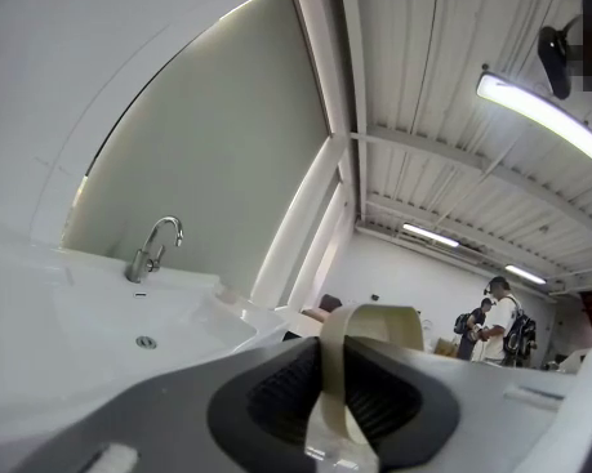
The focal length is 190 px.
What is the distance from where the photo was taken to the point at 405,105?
157.0 centimetres

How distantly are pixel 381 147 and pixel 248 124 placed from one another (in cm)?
199.4

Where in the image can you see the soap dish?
[379,325]

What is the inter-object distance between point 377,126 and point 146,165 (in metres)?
2.29

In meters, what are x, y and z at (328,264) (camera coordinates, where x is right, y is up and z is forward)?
(0.573, -0.509, 3.410)

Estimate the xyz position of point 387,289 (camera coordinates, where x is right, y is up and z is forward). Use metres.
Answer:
(2.146, -1.256, 4.167)

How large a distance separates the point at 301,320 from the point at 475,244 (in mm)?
3907

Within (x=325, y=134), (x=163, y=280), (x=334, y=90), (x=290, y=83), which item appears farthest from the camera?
(x=325, y=134)

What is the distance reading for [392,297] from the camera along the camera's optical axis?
4.08 metres

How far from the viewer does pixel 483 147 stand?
1415 millimetres

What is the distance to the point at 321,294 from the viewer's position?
12.066 ft

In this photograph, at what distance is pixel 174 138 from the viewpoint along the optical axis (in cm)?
72.7

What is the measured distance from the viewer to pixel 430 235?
3232 mm

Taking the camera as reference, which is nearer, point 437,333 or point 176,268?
point 176,268

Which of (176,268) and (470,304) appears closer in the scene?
(176,268)

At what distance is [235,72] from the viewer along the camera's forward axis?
0.82m

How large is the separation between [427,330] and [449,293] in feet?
3.46

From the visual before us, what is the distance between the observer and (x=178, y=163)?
2.590 feet
